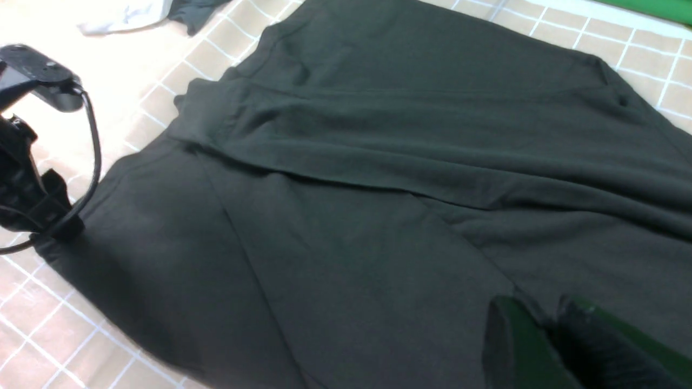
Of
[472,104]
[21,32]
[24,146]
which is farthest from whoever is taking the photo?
[21,32]

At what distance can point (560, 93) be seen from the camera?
18.24 inches

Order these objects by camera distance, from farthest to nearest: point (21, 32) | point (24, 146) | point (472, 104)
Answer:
point (21, 32) → point (472, 104) → point (24, 146)

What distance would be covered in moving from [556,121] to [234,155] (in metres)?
0.306

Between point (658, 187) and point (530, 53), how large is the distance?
177 millimetres

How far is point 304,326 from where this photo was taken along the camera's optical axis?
0.390 meters

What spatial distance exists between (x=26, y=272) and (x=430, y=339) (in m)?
0.384

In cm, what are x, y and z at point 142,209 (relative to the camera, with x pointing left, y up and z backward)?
(20.8, -0.6, -47.9)

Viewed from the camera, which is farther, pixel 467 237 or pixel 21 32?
pixel 21 32

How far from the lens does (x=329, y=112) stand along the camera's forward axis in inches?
19.58

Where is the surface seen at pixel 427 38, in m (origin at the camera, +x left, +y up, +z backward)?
(-0.077, 0.177, -0.526)

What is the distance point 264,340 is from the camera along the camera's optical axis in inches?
15.35

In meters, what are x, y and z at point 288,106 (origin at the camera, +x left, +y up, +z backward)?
(0.069, 0.099, -0.501)

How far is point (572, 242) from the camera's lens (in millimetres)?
397

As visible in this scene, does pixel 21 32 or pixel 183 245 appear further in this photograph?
pixel 21 32

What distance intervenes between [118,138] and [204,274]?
0.235 m

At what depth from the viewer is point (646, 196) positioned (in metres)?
0.405

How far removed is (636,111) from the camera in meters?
0.441

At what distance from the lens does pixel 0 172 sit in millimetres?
337

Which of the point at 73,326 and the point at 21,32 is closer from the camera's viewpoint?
the point at 73,326

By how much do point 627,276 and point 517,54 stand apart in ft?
0.788

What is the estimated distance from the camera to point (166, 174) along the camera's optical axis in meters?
0.497

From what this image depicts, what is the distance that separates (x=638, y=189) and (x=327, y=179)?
0.266 m
